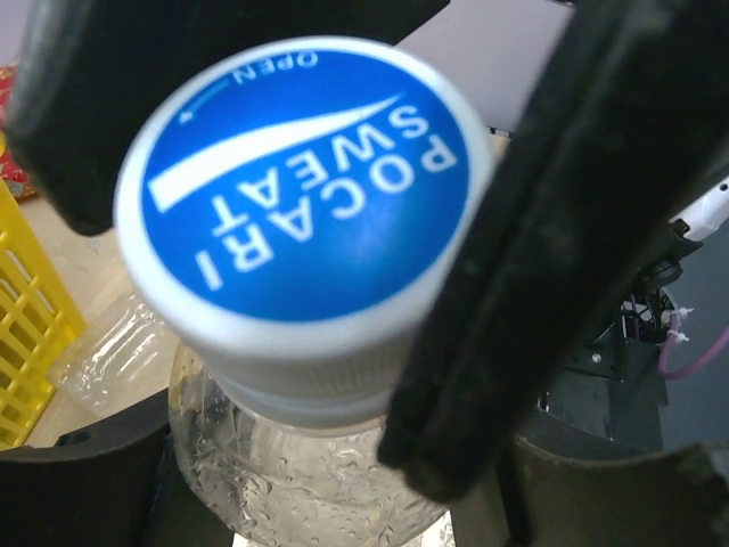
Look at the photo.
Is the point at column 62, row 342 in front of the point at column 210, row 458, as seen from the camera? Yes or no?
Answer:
no
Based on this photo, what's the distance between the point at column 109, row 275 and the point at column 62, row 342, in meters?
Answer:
approximately 0.101 metres
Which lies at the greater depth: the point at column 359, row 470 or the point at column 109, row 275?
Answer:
the point at column 109, row 275
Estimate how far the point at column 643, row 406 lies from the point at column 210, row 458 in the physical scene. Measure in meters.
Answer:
approximately 0.473 metres
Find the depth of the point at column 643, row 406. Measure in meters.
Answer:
approximately 0.433 metres
